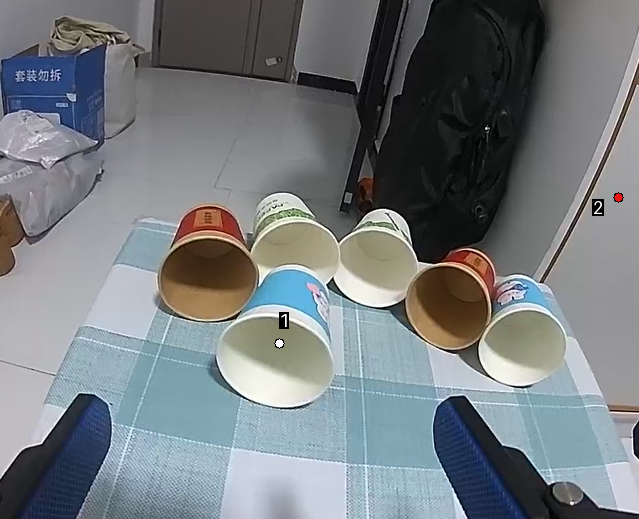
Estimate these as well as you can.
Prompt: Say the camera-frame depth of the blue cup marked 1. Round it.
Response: Approx. 0.27 m

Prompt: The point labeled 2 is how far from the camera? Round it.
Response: Approx. 0.47 m

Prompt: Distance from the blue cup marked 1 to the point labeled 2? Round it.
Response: Approx. 0.47 m

